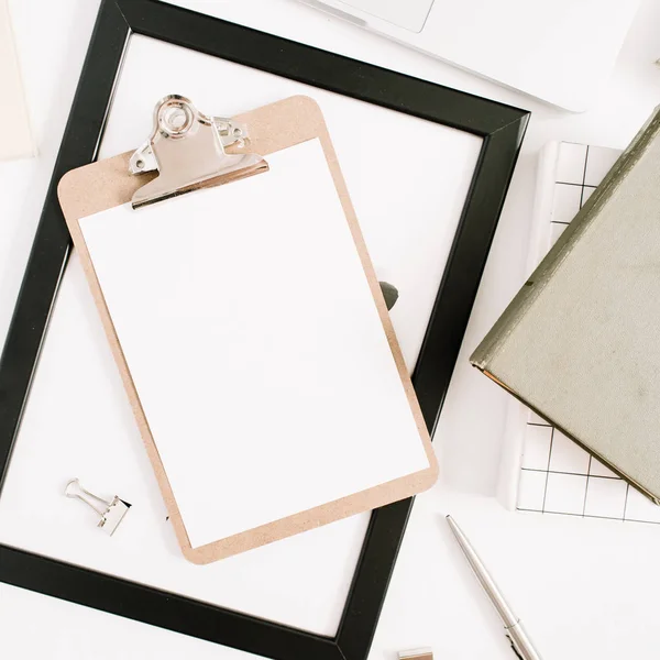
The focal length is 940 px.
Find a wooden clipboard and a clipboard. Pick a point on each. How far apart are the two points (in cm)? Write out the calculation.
Wooden clipboard: at (121, 191), depth: about 53.5 cm
Clipboard: at (220, 168), depth: about 52.8 cm
Difference across the image: about 5.8 cm
Depth difference = 53.5 - 52.8 = 0.7 cm
Distance = sqrt(difference across the image^2 + depth difference^2) = sqrt(5.8^2 + 0.7^2) = 5.8 cm
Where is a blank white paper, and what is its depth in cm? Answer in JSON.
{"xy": [255, 348], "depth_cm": 54.7}
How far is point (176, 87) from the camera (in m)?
0.549
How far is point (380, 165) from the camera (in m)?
0.554
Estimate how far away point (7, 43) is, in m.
0.545
